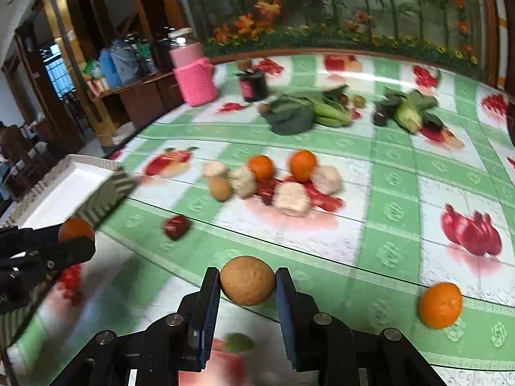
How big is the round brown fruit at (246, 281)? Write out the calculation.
Physical span ≈ 2.6 cm
Edge pixels: (220, 281), (275, 281)
Span in the image = 275 - 220 = 55 px
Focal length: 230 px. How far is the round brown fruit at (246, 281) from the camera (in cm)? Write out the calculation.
Distance from the camera = focal length × physical span / span in the image = 230 × 2.6 / 55 = 10.9 cm
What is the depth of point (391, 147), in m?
0.252
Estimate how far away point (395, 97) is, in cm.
27.6
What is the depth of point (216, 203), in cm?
24.4
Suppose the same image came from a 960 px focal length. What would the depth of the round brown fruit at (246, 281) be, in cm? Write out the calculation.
Distance from the camera = focal length × physical span / span in the image = 960 × 2.6 / 55 = 45.4 cm
